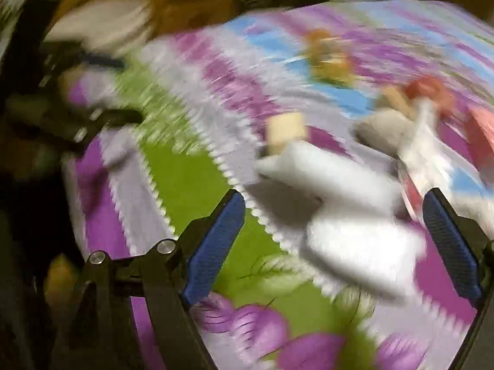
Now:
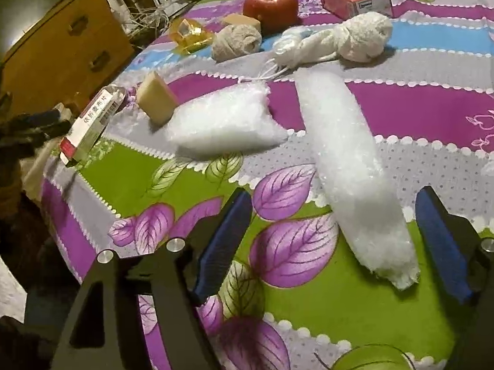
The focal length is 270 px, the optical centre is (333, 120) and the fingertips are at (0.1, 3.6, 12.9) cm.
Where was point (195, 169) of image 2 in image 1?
[323, 289]
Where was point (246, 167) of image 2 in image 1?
[376, 316]
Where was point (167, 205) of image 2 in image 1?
[281, 315]
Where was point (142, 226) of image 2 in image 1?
[244, 322]
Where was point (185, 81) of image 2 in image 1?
[320, 135]
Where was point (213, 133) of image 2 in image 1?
[362, 269]
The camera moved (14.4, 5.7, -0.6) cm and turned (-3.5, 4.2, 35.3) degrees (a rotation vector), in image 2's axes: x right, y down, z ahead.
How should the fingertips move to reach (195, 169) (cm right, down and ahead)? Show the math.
Same point in image 1: (323, 289)
Lens distortion: too large to triangulate
Estimated depth ≈ 17.0 cm
Right of the camera ≈ -9.8 cm
Down from the camera ≈ 3.5 cm
From the fingertips = (right, down, depth) - fingertips = (-9.8, 3.5, 17.0) - (0.1, 3.6, 12.9) = (-9.9, -0.1, 4.1) cm
If I closed now, would that point be between the fingertips? no
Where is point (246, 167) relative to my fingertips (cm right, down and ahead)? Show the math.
Same point in image 1: (376, 316)
Lens distortion: too large to triangulate
Estimated depth ≈ 16.3 cm
Right of the camera ≈ -5.5 cm
Down from the camera ≈ 3.0 cm
From the fingertips = (right, down, depth) - fingertips = (-5.5, 3.0, 16.3) - (0.1, 3.6, 12.9) = (-5.6, -0.6, 3.4) cm
If I closed now, would that point be between the fingertips? no
